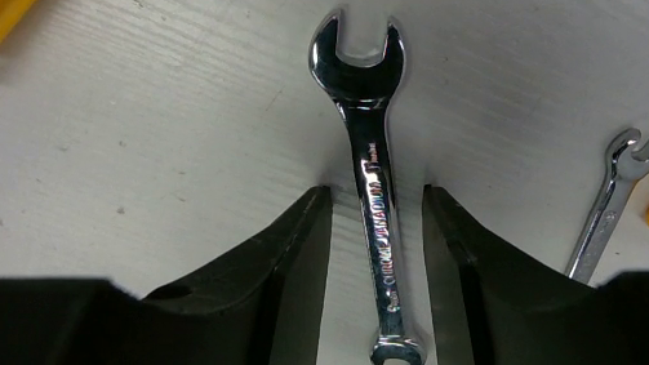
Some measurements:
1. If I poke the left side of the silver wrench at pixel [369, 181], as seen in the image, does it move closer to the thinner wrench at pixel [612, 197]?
yes
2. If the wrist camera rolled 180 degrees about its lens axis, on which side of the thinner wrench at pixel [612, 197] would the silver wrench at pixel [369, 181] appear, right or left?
right
